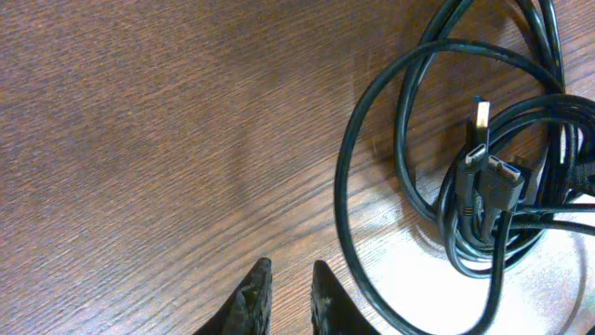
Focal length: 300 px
Q1. Give an estimate of the distance between the spot at pixel <214, 134> and the spot at pixel <303, 80>.
A. 5.2 centimeters
B. 3.1 centimeters
C. 1.9 centimeters
A1. A

Q2. Identify the one closer to the camera: the spot at pixel <304, 150> or the spot at pixel <121, 155>.
A. the spot at pixel <304, 150>
B. the spot at pixel <121, 155>
A2. B

Q3. I'd like the distance from the camera to the spot at pixel <214, 134>.
A. 14.4 centimeters
B. 27.7 centimeters
A3. A

